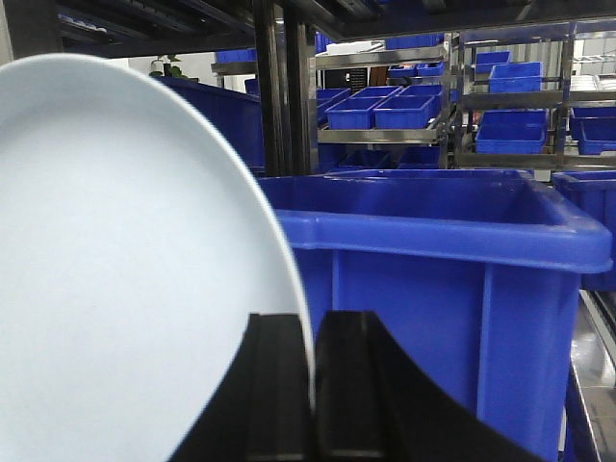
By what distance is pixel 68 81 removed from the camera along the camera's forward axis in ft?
0.466

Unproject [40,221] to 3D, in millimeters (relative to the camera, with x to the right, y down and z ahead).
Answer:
(-87, 2, 158)

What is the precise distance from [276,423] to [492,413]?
0.217m

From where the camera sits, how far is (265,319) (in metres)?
0.111

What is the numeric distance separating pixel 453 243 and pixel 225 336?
0.419 ft

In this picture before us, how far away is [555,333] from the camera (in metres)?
0.234

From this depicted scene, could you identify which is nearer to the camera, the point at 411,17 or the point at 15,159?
the point at 15,159

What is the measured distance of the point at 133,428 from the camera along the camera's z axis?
160mm

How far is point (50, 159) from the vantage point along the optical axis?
153 millimetres

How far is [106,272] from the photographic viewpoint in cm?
15.4

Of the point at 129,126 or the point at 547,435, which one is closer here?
the point at 129,126

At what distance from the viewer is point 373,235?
0.798 feet

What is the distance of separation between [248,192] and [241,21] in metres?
1.073

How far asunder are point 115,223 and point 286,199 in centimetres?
57.6

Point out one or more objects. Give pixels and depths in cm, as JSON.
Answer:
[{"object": "large blue bin", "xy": [452, 290], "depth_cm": 25.0}, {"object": "white plate", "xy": [126, 279], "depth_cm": 15.3}]

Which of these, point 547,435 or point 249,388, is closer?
point 249,388

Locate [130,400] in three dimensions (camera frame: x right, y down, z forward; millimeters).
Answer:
(-58, 61, 158)

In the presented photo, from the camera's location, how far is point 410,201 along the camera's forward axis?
2.254 feet
